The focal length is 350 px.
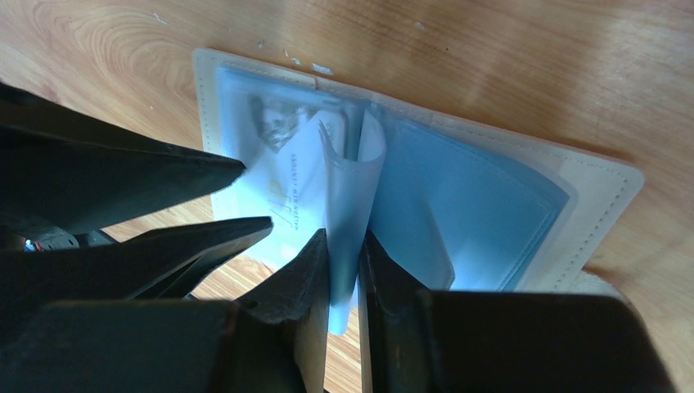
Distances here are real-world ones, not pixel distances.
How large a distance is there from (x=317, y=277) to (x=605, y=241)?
0.091 meters

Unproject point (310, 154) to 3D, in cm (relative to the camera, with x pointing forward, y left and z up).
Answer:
(13.9, 1.3, 1.6)

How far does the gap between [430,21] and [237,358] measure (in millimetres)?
100

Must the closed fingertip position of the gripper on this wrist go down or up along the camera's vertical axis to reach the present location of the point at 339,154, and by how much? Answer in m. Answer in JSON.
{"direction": "up", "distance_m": 0.033}

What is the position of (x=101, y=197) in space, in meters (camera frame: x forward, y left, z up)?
(0.112, 0.078, -0.001)

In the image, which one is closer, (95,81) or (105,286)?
(105,286)

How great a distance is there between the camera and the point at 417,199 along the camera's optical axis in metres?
0.124

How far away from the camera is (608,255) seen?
0.363 ft

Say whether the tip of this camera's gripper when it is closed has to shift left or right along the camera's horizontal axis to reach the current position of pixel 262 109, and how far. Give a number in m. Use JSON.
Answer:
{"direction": "left", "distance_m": 0.027}

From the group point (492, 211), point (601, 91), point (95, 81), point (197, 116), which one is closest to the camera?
point (601, 91)

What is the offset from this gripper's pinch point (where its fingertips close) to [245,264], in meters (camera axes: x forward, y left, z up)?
(0.063, 0.053, -0.024)

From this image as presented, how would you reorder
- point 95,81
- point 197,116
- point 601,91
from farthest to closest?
point 95,81 > point 197,116 > point 601,91

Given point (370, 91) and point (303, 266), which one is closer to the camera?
point (303, 266)

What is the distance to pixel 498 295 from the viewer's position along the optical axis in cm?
3.4

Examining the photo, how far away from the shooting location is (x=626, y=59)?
8.5cm

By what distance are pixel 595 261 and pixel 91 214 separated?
16.8 cm

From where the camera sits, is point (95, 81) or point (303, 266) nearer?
point (303, 266)

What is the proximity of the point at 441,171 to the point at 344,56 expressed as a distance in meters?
0.050

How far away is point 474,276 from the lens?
0.130 m

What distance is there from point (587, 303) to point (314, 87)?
0.112m

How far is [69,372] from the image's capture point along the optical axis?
30 mm

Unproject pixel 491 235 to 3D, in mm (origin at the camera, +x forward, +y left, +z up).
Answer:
(121, -51, -14)

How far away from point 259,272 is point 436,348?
19.0cm

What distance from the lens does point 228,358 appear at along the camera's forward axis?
33 mm

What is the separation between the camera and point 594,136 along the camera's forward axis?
9.6 centimetres

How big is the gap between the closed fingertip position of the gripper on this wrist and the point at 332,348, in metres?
0.101

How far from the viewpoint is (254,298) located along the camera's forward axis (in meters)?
0.077
